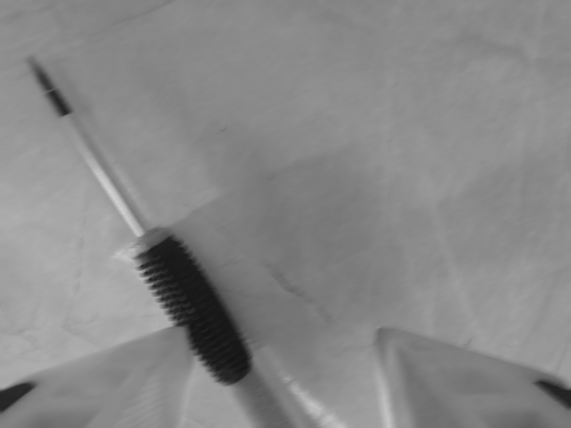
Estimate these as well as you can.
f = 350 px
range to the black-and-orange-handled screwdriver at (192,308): 95mm
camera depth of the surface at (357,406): 108mm
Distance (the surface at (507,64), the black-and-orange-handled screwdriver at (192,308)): 105mm
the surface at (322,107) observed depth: 92mm
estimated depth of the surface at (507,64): 91mm
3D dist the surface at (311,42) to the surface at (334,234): 51mm
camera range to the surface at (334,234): 98mm
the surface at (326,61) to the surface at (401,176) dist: 36mm
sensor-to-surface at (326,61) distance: 90mm
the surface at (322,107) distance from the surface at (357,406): 90mm
